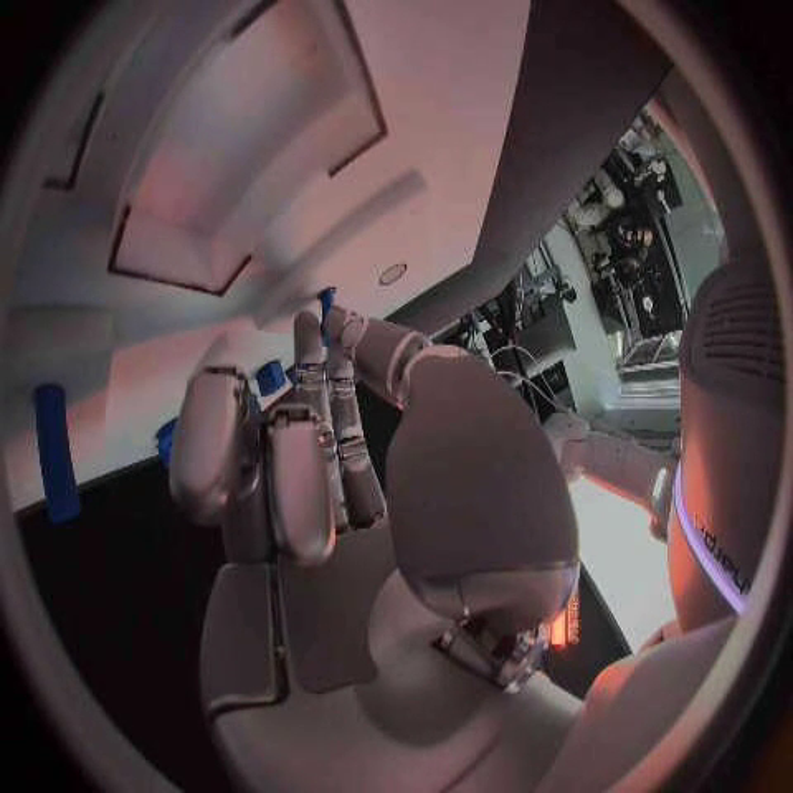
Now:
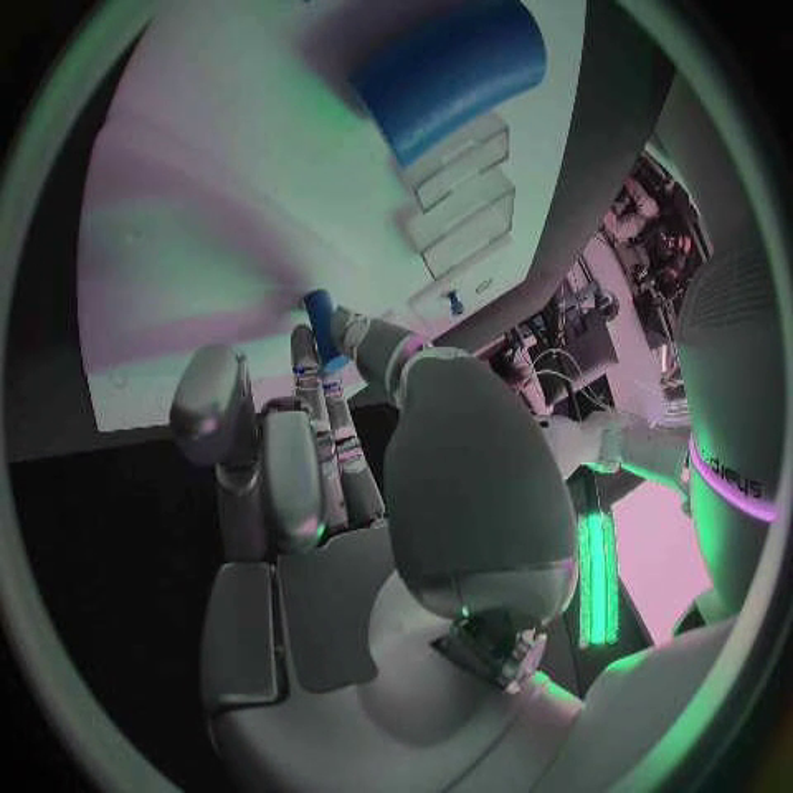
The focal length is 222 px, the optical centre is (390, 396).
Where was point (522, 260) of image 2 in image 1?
[465, 232]
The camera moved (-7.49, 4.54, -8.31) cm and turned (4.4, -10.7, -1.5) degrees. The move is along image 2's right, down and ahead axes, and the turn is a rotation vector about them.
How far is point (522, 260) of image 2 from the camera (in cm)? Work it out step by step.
Match in image 1: (465, 232)
Lens distortion: too large to triangulate
Estimated depth ≈ 23.1 cm
